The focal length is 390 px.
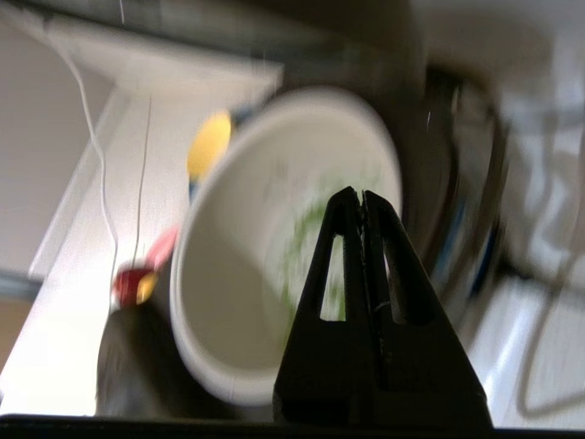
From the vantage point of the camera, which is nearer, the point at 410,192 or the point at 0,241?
the point at 410,192

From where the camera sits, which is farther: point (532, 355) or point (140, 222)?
point (140, 222)

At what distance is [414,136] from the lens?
0.242 m

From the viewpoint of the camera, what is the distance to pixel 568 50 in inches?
12.52

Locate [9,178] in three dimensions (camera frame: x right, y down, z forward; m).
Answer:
(-0.701, -0.100, 1.034)

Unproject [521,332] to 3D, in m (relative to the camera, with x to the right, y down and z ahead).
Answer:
(0.192, 0.095, 0.317)

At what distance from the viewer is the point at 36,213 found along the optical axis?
1086mm

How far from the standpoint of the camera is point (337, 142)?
32.4cm

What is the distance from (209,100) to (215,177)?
49.6cm

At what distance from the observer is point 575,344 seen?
290mm

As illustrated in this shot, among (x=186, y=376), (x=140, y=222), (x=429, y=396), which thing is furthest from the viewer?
(x=140, y=222)

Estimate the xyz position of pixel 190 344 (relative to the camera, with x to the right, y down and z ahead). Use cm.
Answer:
(-7.9, 9.7, 31.4)

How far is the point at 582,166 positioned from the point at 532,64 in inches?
4.08

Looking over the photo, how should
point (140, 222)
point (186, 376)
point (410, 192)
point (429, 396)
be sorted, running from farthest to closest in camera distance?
point (140, 222), point (186, 376), point (410, 192), point (429, 396)

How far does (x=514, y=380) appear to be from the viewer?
1.019 feet

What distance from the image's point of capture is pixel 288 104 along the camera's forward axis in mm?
318

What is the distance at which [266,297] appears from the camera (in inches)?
15.32

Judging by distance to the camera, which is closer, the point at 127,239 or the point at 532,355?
the point at 532,355

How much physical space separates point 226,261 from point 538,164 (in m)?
0.299

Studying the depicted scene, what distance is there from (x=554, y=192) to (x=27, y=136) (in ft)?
3.779

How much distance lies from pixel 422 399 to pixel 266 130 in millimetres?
292

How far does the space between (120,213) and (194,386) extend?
27.88 inches

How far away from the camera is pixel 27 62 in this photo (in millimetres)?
1001
